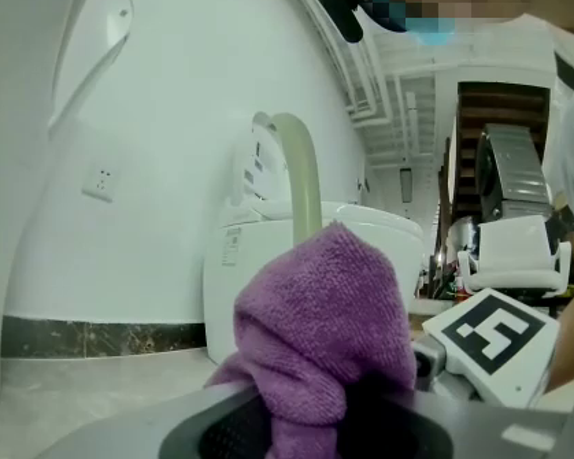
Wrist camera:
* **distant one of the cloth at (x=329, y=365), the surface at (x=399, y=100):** The surface at (x=399, y=100)
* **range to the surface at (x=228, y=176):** 82 centimetres
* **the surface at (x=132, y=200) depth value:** 51 centimetres
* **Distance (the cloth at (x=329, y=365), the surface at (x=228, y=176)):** 84 centimetres
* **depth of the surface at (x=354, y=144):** 263 centimetres
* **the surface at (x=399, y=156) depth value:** 317 centimetres
